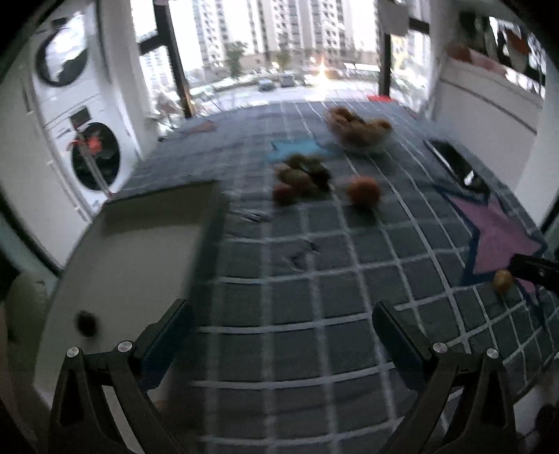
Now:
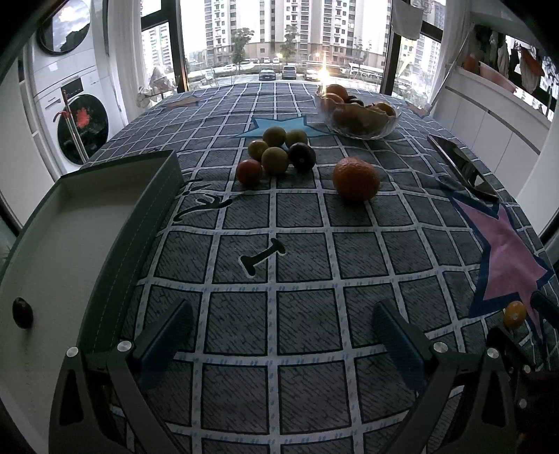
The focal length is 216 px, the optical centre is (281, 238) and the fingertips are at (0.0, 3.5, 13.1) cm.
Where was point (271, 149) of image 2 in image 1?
[294, 171]
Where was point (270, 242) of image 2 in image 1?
[305, 244]
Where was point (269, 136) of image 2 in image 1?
[291, 161]
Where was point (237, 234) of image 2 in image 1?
[280, 240]
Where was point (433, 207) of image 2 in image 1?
[427, 205]
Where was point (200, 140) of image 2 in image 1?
[229, 165]
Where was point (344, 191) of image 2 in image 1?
[355, 201]
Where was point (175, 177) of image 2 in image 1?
[222, 201]
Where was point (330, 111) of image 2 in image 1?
[336, 131]
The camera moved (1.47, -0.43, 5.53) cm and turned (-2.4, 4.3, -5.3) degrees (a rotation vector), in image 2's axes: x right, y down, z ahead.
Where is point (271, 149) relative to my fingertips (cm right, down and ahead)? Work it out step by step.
Match in image 1: (294, 171)
Lens distortion: too large to triangulate
Depth by eye ≈ 18.5 cm
Right of the camera ≈ -0.8 cm
Down from the camera ≈ -8.2 cm
From the fingertips = (right, down, depth) − fingertips = (-0.8, -8.2, 18.5) − (0.0, 3.5, 13.1) = (-0.8, -11.7, 5.4) cm
Between the fingers? no
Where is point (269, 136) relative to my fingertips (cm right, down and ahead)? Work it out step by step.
Match in image 1: (291, 161)
Lens distortion: too large to triangulate
Depth by eye ≈ 21.7 cm
Right of the camera ≈ -1.3 cm
Down from the camera ≈ -11.1 cm
From the fingertips = (right, down, depth) − fingertips = (-1.3, -11.1, 21.7) − (0.0, 3.5, 13.1) = (-1.3, -14.6, 8.6) cm
Between the fingers? no
